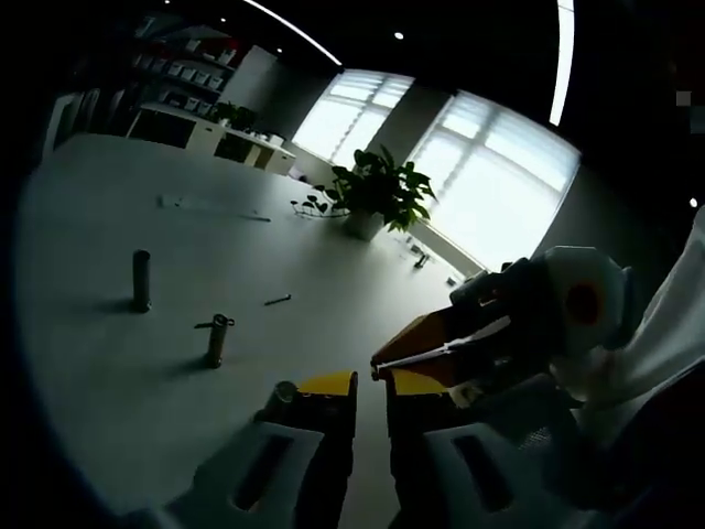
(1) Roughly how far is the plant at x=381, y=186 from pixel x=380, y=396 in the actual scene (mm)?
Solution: about 726 mm
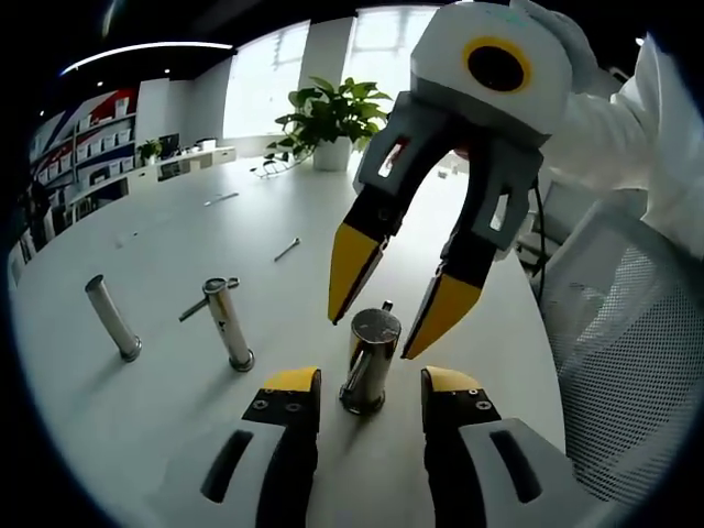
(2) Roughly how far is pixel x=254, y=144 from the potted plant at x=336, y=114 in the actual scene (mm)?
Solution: about 3083 mm
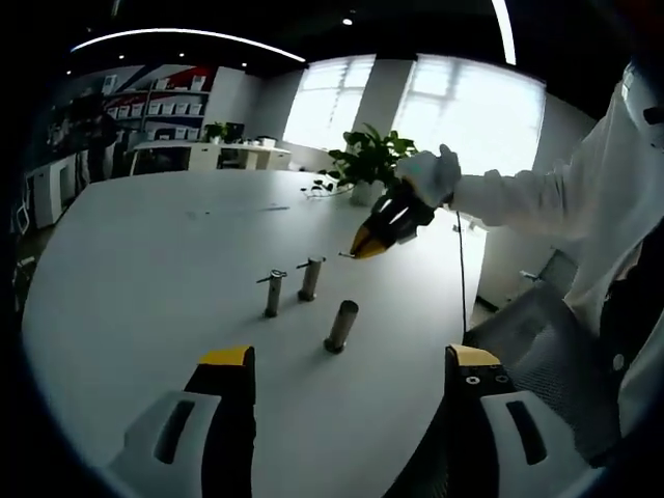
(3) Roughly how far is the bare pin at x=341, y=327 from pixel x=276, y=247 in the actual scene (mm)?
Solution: about 248 mm
